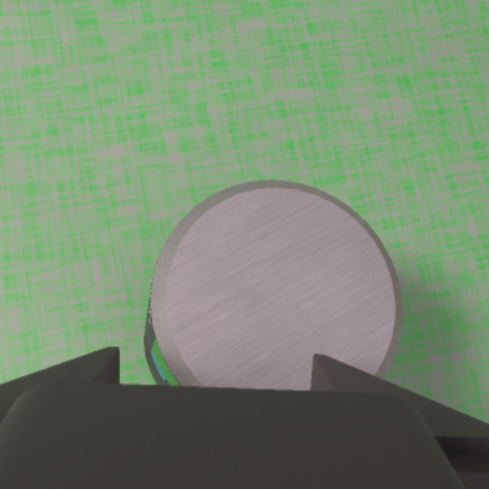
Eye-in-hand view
| fingertips → the surface at (x=257, y=345) | 2.0 centimeters |
| EE vertical move in image to aim at the can | Up |
| TCP line-up move for the surface at (x=368, y=33) | 8.0 centimeters right / 9.4 centimeters up |
| the can distance from viewpoint | 17.4 centimeters |
| the can left/right of gripper | Right |
| the surface at (x=368, y=33) offset from the gripper tips along pointing direction | 20.9 centimeters |
